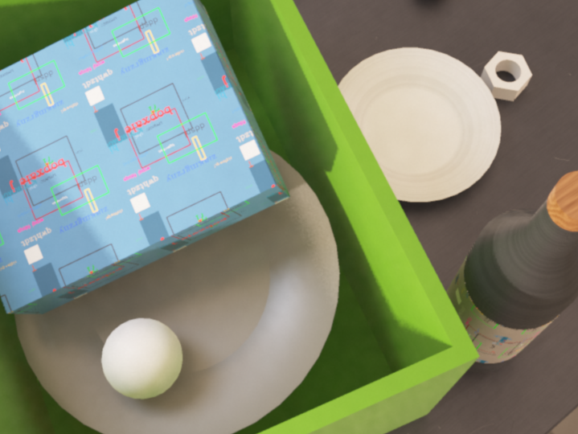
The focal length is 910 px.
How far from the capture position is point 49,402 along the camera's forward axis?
0.76 metres

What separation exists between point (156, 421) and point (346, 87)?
1.196ft

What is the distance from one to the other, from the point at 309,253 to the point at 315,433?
16.7 cm

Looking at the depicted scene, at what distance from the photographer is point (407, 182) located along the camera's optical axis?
0.83 m

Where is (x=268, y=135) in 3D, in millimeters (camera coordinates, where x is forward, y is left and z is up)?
(852, 19, 76)

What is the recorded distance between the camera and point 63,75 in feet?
2.11

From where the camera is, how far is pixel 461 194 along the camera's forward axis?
2.737 feet

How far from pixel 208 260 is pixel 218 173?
4.08 inches

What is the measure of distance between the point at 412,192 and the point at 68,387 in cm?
34.3

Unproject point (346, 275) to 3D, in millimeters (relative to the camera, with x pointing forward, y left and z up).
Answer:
(797, -50, -51)

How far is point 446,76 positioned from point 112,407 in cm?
43.6

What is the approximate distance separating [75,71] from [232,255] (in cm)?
17.9

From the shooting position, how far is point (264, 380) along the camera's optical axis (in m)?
0.66

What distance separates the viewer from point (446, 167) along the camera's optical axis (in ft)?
2.75

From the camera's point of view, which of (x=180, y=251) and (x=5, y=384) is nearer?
(x=5, y=384)

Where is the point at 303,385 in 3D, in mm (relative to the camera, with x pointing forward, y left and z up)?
(768, -12, -141)

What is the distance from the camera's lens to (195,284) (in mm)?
694

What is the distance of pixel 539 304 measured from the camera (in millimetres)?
593

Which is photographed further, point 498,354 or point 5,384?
point 498,354

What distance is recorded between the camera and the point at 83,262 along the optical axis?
24.64 inches
